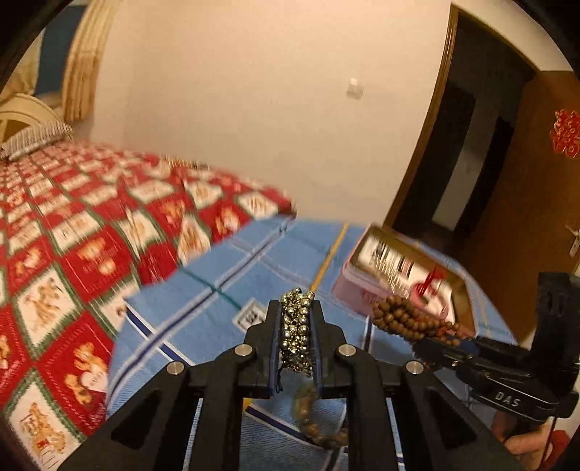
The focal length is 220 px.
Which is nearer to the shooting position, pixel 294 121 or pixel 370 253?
pixel 370 253

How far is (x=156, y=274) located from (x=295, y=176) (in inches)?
48.83

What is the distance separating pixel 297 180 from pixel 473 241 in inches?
56.01

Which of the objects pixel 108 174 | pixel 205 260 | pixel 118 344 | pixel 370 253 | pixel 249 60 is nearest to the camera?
pixel 118 344

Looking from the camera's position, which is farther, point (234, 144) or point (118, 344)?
point (234, 144)

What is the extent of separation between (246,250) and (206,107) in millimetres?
1457

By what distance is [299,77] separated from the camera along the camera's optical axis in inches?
39.61

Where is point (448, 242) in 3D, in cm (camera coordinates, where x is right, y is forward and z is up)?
(218.1, 256.1, 9.9)

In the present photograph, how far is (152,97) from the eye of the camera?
1209 millimetres

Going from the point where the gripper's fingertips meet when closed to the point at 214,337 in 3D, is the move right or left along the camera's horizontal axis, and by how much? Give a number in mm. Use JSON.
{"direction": "left", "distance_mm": 62}

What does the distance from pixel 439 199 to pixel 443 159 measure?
21.95 inches

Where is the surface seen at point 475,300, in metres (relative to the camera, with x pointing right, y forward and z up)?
(0.345, 0.309, -0.095)

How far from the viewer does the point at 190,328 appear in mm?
154

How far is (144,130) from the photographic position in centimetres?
137.8

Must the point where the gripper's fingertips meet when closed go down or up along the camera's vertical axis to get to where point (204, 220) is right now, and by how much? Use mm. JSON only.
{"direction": "up", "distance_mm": 80}

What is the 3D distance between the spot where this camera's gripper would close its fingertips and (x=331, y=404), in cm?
9.6

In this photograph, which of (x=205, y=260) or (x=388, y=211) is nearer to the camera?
(x=205, y=260)

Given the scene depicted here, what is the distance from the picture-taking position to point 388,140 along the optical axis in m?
1.079

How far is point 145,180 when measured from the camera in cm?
37.6

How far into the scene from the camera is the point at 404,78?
848mm

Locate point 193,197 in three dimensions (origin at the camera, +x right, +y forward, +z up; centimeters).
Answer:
(-16.8, 34.7, 9.0)

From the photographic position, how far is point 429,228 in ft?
8.833

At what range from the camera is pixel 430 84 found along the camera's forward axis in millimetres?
813

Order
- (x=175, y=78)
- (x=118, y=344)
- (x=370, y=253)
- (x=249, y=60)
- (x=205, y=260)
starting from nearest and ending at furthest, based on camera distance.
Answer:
(x=118, y=344), (x=205, y=260), (x=370, y=253), (x=249, y=60), (x=175, y=78)

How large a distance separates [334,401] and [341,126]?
4.241ft

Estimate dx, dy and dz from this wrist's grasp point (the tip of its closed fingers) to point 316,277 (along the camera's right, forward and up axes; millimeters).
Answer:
(29, 138, 1)

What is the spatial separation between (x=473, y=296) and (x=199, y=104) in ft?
5.643
